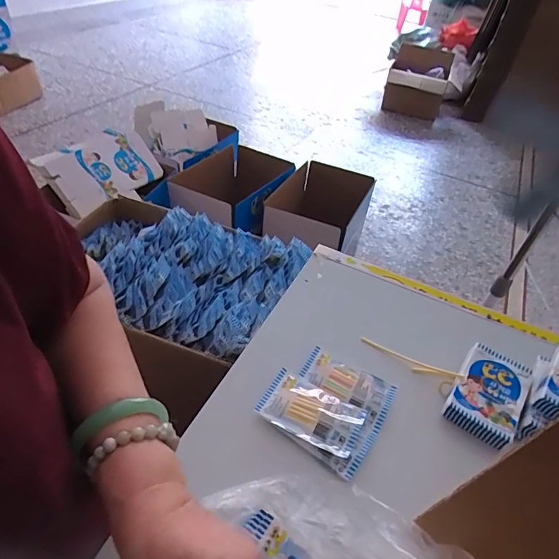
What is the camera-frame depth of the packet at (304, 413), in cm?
43.2
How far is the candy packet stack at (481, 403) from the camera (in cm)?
46.7
